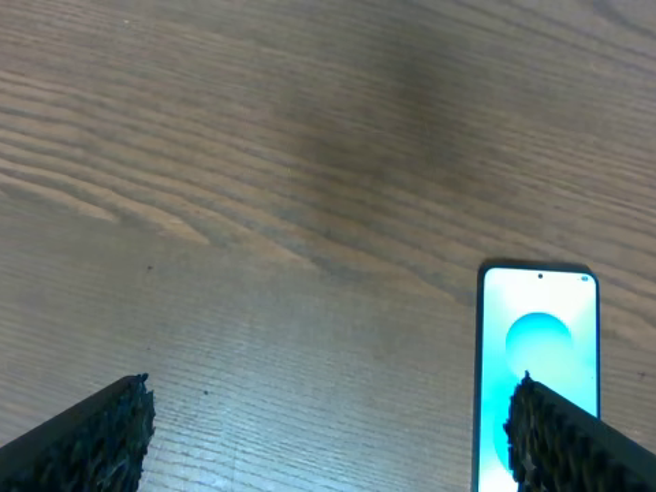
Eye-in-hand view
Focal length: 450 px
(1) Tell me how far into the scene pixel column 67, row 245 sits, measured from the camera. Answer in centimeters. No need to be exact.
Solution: 29cm
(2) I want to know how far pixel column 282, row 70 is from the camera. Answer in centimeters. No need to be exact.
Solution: 31cm
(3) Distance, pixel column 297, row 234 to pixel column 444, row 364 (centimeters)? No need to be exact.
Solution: 13cm
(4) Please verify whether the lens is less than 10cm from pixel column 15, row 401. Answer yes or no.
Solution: No
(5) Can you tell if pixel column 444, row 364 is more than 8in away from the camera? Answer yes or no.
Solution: Yes
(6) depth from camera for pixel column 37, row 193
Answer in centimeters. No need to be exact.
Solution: 29cm
